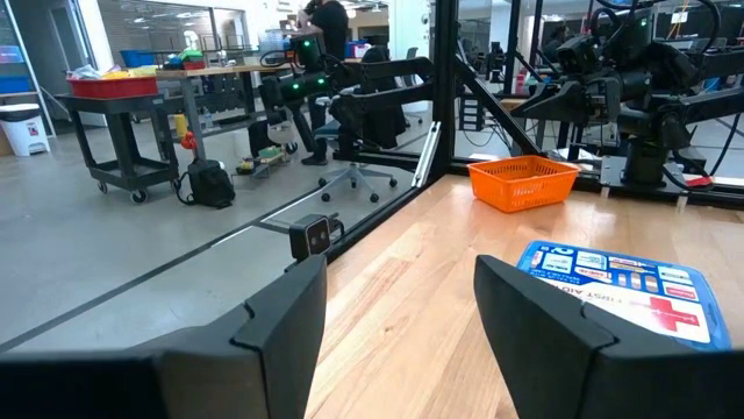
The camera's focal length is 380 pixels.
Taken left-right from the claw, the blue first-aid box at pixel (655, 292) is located 0.235 m to the right.
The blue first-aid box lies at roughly 0.322 m from the camera.
